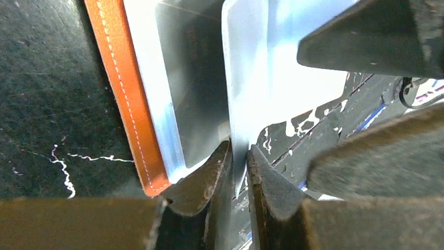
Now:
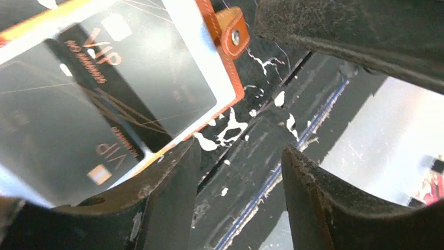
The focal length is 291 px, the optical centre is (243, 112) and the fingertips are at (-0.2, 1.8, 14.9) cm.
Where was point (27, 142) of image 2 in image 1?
[198, 75]
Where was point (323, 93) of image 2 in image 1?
[365, 111]
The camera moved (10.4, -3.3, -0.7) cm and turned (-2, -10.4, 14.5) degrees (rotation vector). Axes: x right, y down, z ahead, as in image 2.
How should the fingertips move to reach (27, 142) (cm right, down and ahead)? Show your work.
In image 1: (198, 75)
Lens distortion: small
Without the rotation = (198, 75) rotated by (2, 10.4, -14.5) degrees = (242, 71)
Shift in x = 242 - 27 = 215 px
Pixels from centre = 242 - 243 = -1 px
Depth = (focal length * move right - pixels from centre * move ahead) / shift = (291 * 10.4 - (-1) * (-0.7)) / 215 = (3026.4 - 0.7) / 215 = 3025.7 / 215 = 14.1 cm
Right of the camera = (x - centre x) * depth / focal length = (27 - 243) * 14.1 / 291 = -10.5 cm
Down from the camera = (y - centre y) * depth / focal length = (142 - 112) * 14.1 / 291 = 1.5 cm
From the fingertips = (right, down, depth) - fingertips = (-10.5, 1.5, 14.1) - (-0.2, 1.8, 14.9) = (-10.3, -0.3, -0.8) cm
Between the fingers? no
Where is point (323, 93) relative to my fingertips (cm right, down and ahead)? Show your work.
In image 1: (365, 111)
Lens distortion: small
Without the rotation = (365, 111) rotated by (2, 10.4, -14.5) degrees = (427, 60)
Shift in x = 427 - 323 = 104 px
Pixels from centre = 427 - 243 = 184 px
Depth = (focal length * move right - pixels from centre * move ahead) / shift = (291 * 10.4 - 184 * (-0.7)) / 104 = (3026.4 - (-128.8)) / 104 = 3155.2 / 104 = 30.3 cm
Right of the camera = (x - centre x) * depth / focal length = (323 - 243) * 30.3 / 291 = 8.3 cm
Down from the camera = (y - centre y) * depth / focal length = (93 - 112) * 30.3 / 291 = -2.0 cm
From the fingertips = (right, down, depth) - fingertips = (8.3, -2.0, 30.3) - (-0.2, 1.8, 14.9) = (8.5, -3.8, 15.4) cm
Between the fingers? no
